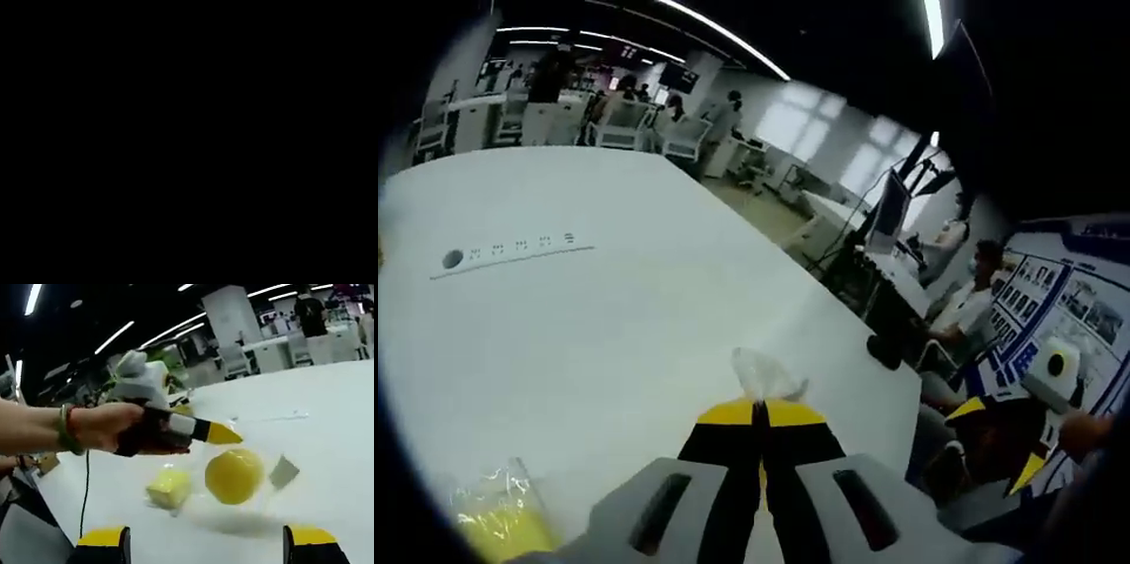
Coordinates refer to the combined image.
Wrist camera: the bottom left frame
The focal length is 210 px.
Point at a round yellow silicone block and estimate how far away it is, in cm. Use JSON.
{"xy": [234, 477], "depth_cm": 27.4}
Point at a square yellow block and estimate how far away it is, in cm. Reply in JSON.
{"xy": [168, 488], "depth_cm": 39.8}
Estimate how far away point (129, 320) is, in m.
4.487
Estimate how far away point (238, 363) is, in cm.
338.4
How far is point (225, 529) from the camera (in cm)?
31.1
